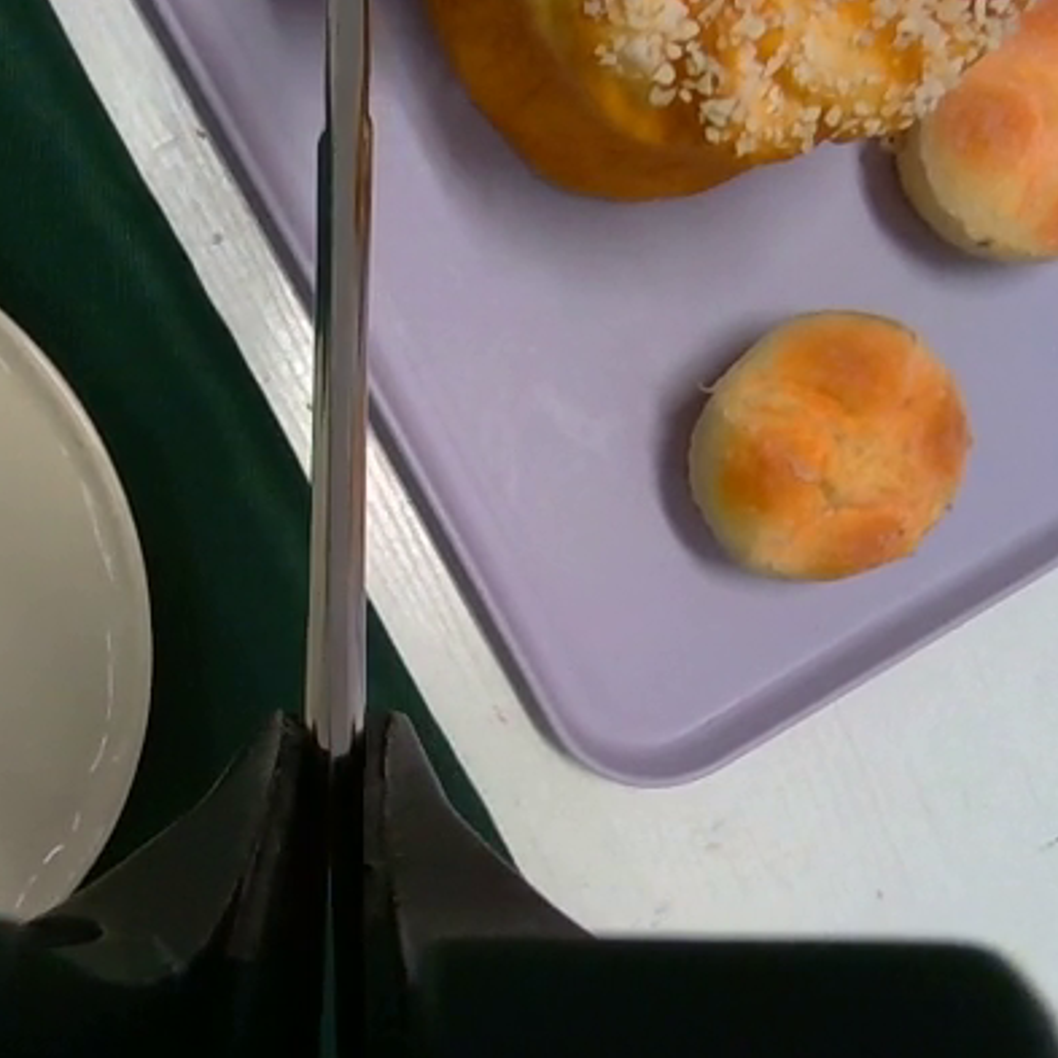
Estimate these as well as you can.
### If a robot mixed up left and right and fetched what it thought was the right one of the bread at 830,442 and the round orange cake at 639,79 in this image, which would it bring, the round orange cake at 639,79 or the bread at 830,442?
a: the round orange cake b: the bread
a

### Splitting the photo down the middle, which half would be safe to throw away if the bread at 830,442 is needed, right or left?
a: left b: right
a

